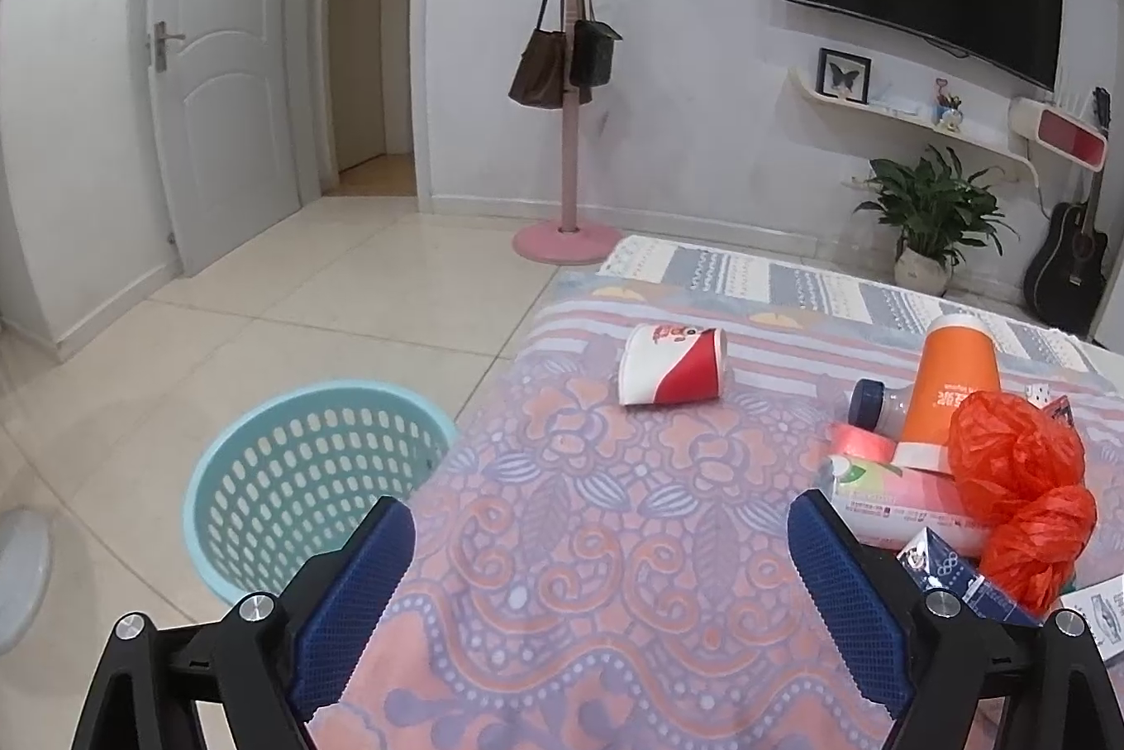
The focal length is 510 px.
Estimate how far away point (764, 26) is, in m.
1.35
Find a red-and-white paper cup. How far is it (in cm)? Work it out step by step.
Pixel: (673, 365)
Edges: (619, 365), (720, 365)
Span in pixels = 720 − 619 = 101 px
True span ≈ 7.3 cm
Distance from the camera = focal length × true span ÷ span in pixels = 510 × 7.3 ÷ 101 = 36.9 cm
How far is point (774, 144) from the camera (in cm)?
156.7
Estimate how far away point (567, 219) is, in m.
1.65
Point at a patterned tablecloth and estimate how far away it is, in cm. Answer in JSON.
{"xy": [603, 561], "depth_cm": 25.8}
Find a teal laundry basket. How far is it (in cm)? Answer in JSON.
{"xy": [314, 479], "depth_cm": 49.4}
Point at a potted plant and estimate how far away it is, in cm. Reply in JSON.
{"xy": [930, 214], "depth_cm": 128.7}
